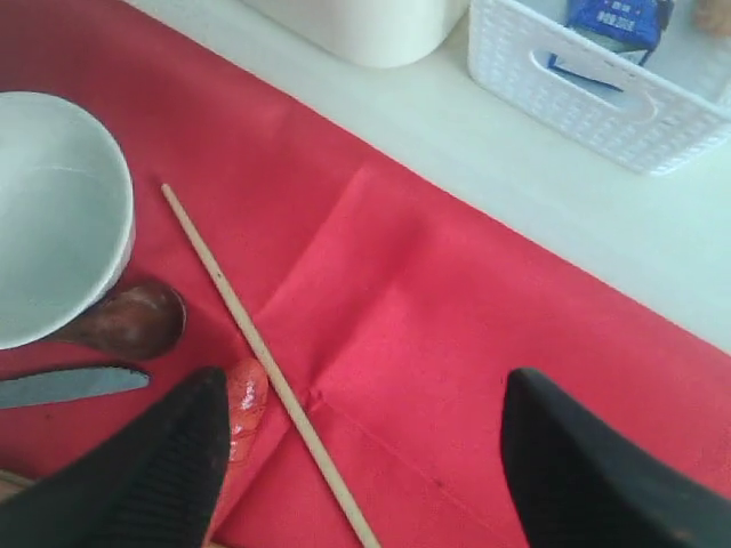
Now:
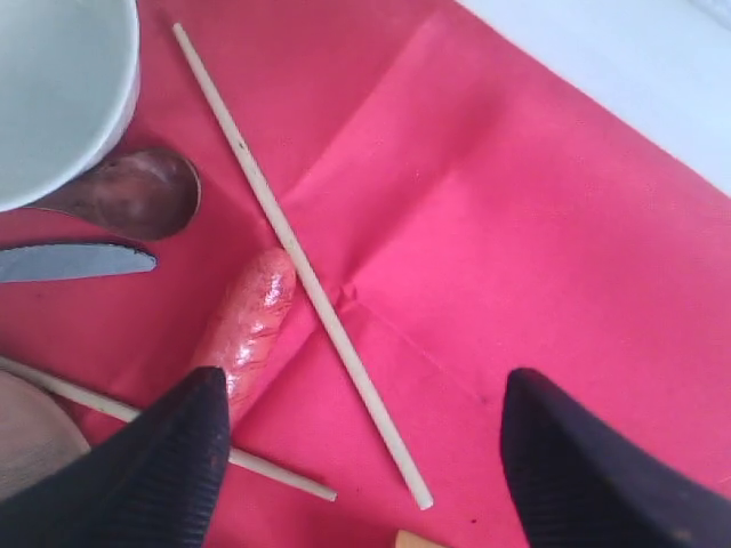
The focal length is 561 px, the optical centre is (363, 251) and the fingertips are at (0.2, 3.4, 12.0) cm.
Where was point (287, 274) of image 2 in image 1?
[259, 380]
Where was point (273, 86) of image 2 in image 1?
[243, 226]
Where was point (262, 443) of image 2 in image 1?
[242, 538]
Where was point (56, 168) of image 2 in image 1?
[66, 306]
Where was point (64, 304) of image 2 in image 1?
[70, 422]
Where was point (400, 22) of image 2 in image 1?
[339, 171]
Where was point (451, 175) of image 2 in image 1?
[393, 286]
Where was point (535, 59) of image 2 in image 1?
[446, 192]
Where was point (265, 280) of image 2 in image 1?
[241, 387]
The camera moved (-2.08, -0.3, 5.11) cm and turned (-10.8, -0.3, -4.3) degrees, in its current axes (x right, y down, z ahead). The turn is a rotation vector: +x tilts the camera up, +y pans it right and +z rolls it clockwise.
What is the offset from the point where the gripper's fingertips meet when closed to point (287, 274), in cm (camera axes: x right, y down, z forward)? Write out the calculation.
In image 1: (259, 380)
Lens distortion: small
Without the rotation = (259, 380) rotated by (10.8, 0.3, 4.3) degrees = (259, 264)
Parallax in x = 259 - 287 = -28 px
Pixels from centre = 259 - 363 = -104 px
Depth = (focal length * move right - pixels from centre * move ahead) / parallax = (561 * (-2.08) - (-104) * 5.11) / (-28) = (-1166.88 - (-531.44)) / (-28) = -635.44 / (-28) = 22.7 cm
Right of the camera = (x - centre x) * depth / focal length = (287 - 363) * 22.7 / 561 = -3.1 cm
Down from the camera = (y - centre y) * depth / focal length = (274 - 251) * 22.7 / 561 = 0.9 cm
From the fingertips = (right, down, depth) - fingertips = (-3.1, 0.9, 22.7) - (0.2, 3.4, 12.0) = (-3.3, -2.5, 10.7) cm
If I closed now, would that point be between the fingertips? no
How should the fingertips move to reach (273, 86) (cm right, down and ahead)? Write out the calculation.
In image 1: (243, 226)
Lens distortion: small
Without the rotation = (243, 226) rotated by (10.8, 0.3, 4.3) degrees = (249, 109)
Parallax in x = 249 - 273 = -24 px
Pixels from centre = 249 - 363 = -114 px
Depth = (focal length * move right - pixels from centre * move ahead) / parallax = (561 * (-2.08) - (-114) * 5.11) / (-24) = (-1166.88 - (-582.54)) / (-24) = -584.34 / (-24) = 24.3 cm
Right of the camera = (x - centre x) * depth / focal length = (273 - 363) * 24.3 / 561 = -3.9 cm
Down from the camera = (y - centre y) * depth / focal length = (86 - 251) * 24.3 / 561 = -7.1 cm
From the fingertips = (right, down, depth) - fingertips = (-3.9, -7.1, 24.3) - (0.2, 3.4, 12.0) = (-4.1, -10.5, 12.3) cm
If I closed now, would that point be between the fingertips? no
